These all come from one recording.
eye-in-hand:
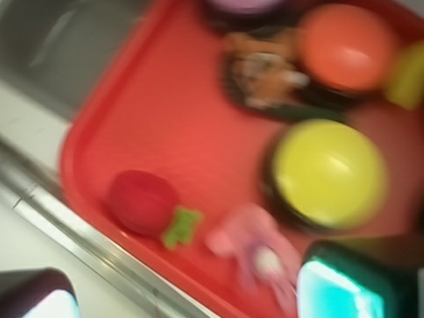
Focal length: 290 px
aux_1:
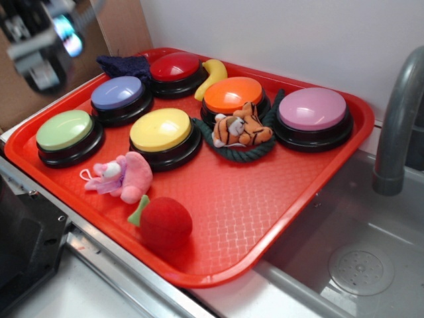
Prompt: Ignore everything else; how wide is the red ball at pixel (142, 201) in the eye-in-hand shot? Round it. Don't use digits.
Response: Two inches.

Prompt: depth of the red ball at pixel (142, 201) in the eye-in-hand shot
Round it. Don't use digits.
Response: Eight inches.

